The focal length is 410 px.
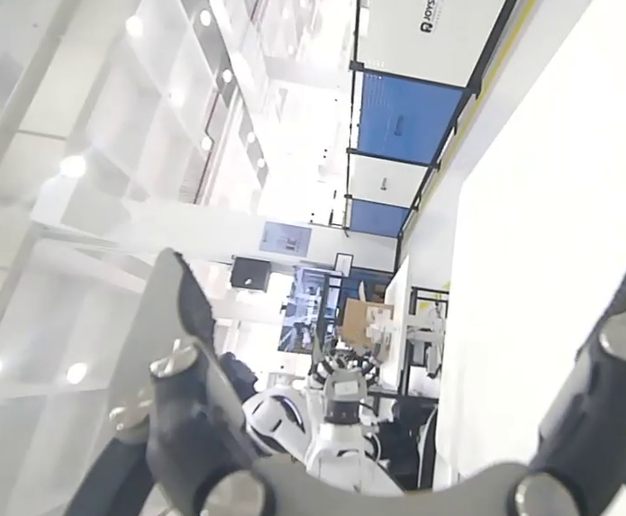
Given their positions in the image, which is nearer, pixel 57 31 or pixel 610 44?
pixel 610 44

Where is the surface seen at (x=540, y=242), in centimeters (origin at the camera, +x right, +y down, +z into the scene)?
(30.5, -1.9, 47.9)

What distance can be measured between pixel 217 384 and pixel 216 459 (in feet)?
0.059

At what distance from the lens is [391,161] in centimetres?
413.5

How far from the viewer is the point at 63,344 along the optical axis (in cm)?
430.6

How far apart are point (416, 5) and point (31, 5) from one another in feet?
8.877

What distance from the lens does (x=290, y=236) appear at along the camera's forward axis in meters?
4.774

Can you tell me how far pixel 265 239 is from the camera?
4.771 m

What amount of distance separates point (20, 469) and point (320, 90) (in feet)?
15.631

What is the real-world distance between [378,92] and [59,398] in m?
3.800

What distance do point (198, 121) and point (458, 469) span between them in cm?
510.8

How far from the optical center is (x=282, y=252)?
4.764 metres

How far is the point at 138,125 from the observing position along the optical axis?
4.415 metres

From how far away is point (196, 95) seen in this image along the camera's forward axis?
5.016 m

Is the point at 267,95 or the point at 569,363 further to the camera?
the point at 267,95

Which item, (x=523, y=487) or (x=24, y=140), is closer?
(x=523, y=487)

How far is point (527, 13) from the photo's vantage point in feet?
7.414

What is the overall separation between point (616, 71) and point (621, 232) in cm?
17.4

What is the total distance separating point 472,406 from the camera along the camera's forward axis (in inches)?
26.64

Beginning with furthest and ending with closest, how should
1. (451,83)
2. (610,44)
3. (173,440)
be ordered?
1. (451,83)
2. (610,44)
3. (173,440)

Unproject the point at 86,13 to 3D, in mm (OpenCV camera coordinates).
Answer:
(-1669, -1929, 3585)

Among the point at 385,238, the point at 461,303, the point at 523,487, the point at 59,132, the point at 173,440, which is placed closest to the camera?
the point at 523,487

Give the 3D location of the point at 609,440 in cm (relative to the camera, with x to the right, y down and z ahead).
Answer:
(4.9, 3.1, 5.8)
